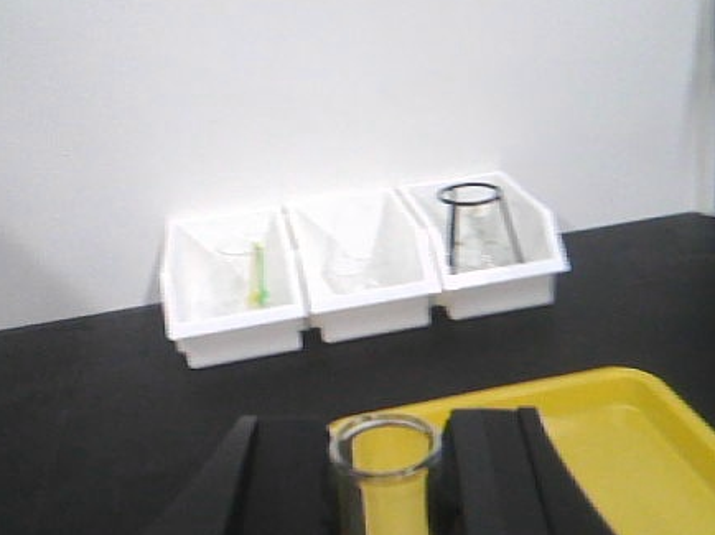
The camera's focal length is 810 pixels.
In this image, is the small box located at x=231, y=297 narrower than 0.2 m?
Answer: Yep.
